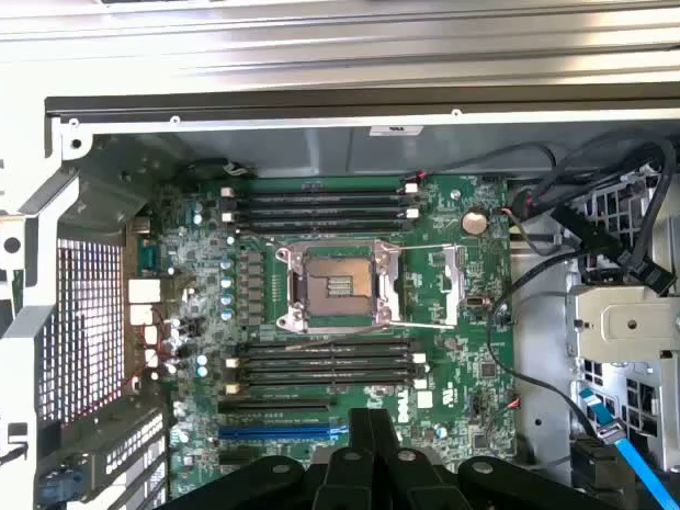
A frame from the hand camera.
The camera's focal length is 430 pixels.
From the look of it, the surface at (53, 20) is 38.6 cm from the camera.
Of the surface at (642, 145) and the surface at (285, 104), the one sitting further away is the surface at (642, 145).
Measured from the camera, the surface at (542, 200) is 36.6 cm away.
Of the surface at (267, 264) and the surface at (247, 498), the camera is farther from the surface at (267, 264).
